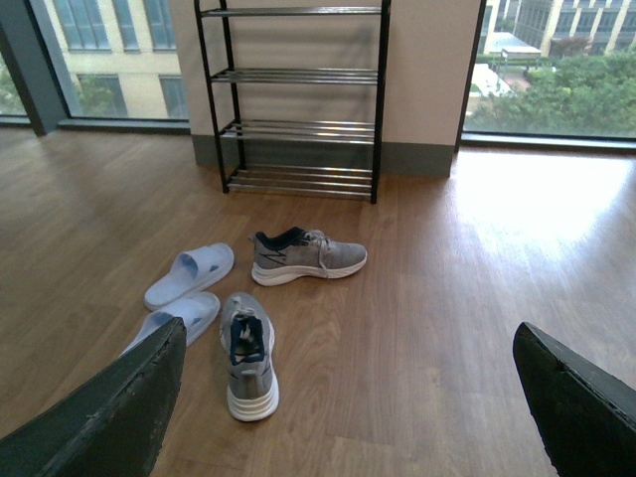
Operator: Report the depth value at the surface at (563, 111). Report lengths in feet.
Robot: 5.7 feet
Operator: What's the depth to the surface at (6, 197) (feet)?
Robot: 4.4 feet
Operator: How far is the surface at (316, 396) located from the surface at (391, 179) (feet)?
Robot: 3.1 feet
Operator: Which is farther from the spot the photo was taken from, the surface at (103, 414) or the surface at (391, 179)?
Robot: the surface at (391, 179)
Operator: I'd like to know the distance between the surface at (103, 414) and the surface at (563, 111). Report lengths in feet.
Robot: 6.8 feet
Operator: State how much farther from the camera the surface at (34, 274) is than the surface at (316, 396). Report lengths in feet.
Robot: 1.0 feet
Operator: How much is the distance from the surface at (6, 197) to the surface at (221, 139) (feet)?
Robot: 2.5 feet
Operator: In this photo, does the surface at (221, 139) lie less than 3 feet from the point the shot was taken from?
Robot: no
